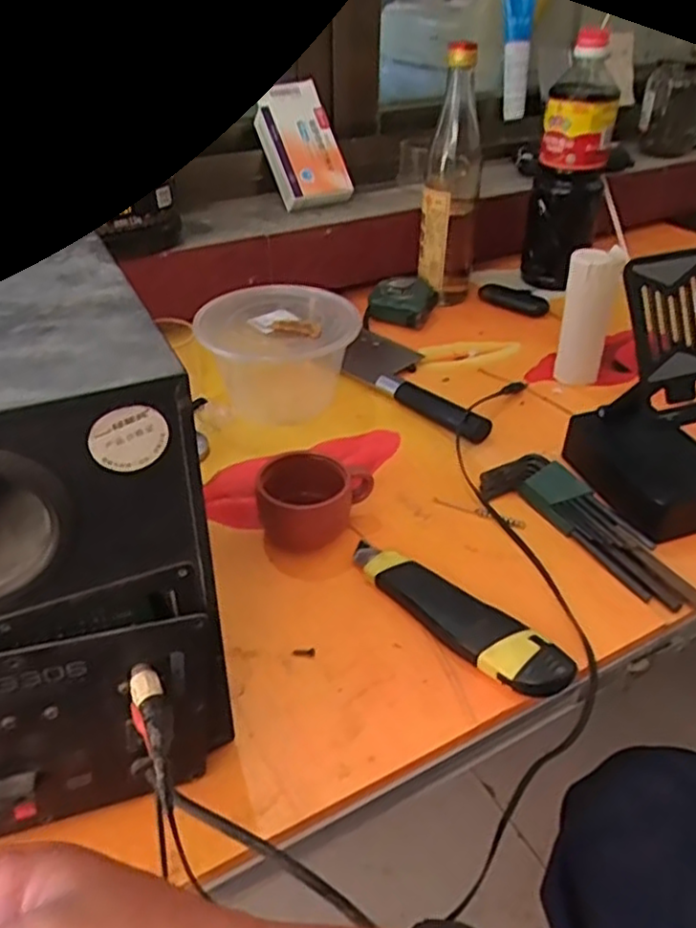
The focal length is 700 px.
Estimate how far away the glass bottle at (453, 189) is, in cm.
75.2
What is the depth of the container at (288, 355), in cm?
64.0
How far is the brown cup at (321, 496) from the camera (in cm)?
49.2
